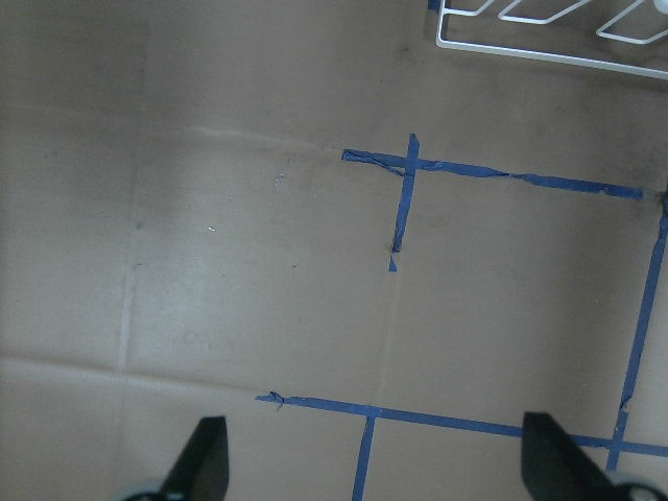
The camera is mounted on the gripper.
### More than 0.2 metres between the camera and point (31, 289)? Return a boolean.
true

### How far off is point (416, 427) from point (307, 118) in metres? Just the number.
0.312

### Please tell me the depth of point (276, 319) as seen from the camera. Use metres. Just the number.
0.465

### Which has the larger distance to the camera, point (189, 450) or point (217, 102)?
point (217, 102)

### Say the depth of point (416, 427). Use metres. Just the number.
0.472

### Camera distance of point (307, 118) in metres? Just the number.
0.444

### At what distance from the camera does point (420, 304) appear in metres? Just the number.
0.460

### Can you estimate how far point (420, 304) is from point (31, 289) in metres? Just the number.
0.373

